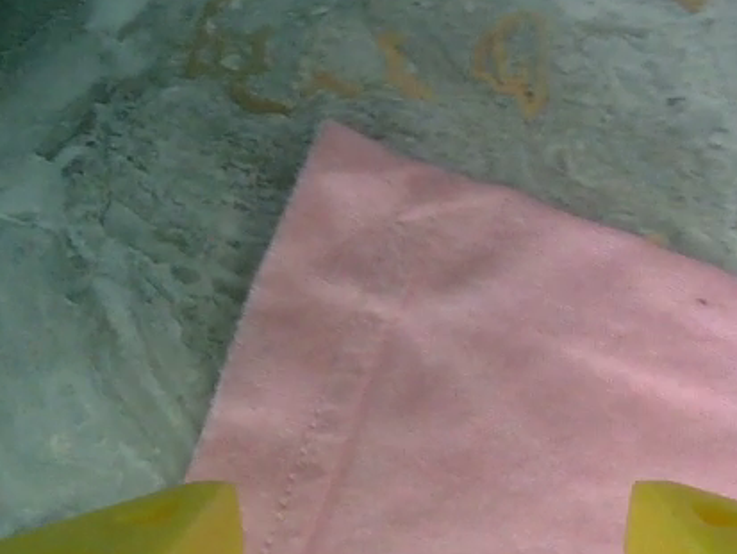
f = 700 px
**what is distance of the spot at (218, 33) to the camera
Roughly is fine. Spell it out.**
one hundred eight millimetres

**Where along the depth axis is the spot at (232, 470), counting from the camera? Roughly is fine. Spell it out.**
one hundred twenty millimetres

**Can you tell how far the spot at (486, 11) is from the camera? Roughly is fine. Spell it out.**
one hundred ten millimetres

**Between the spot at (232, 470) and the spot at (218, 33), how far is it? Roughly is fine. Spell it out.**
seventy millimetres

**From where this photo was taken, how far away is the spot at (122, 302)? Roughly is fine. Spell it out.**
one hundred fourteen millimetres

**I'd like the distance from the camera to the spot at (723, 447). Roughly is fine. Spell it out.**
one hundred twenty-six millimetres

